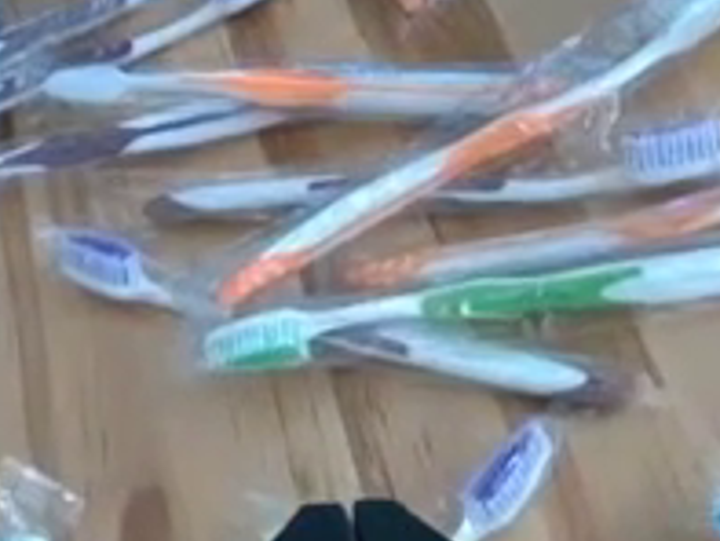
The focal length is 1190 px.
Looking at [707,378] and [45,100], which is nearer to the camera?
[707,378]

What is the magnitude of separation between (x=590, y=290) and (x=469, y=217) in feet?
0.159

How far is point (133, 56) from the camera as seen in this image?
435mm

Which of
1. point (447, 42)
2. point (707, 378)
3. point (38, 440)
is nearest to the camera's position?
point (707, 378)

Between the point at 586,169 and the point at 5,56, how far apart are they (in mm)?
223

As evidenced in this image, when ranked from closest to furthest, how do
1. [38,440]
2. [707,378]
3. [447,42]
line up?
[707,378] < [38,440] < [447,42]

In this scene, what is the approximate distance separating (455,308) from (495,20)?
11.3 cm

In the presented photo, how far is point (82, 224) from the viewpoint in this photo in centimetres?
40.3

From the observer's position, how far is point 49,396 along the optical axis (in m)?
0.374

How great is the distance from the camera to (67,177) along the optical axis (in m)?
0.413

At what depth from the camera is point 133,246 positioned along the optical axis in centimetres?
39.3

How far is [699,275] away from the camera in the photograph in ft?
1.094

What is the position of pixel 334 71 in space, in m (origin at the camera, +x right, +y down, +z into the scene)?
(-0.010, -0.067, 0.405)

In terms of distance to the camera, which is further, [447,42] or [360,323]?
[447,42]

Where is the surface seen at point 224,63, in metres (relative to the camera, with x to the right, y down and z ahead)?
(-0.050, -0.074, 0.428)

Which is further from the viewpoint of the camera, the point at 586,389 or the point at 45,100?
the point at 45,100

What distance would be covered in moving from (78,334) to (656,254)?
0.182m

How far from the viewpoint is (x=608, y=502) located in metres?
0.316

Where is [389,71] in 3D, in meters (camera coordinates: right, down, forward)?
(0.009, -0.065, 0.399)

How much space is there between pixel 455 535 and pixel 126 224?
15.9 centimetres

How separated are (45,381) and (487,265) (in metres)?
0.146

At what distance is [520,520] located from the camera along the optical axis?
318mm

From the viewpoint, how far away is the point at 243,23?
0.437m
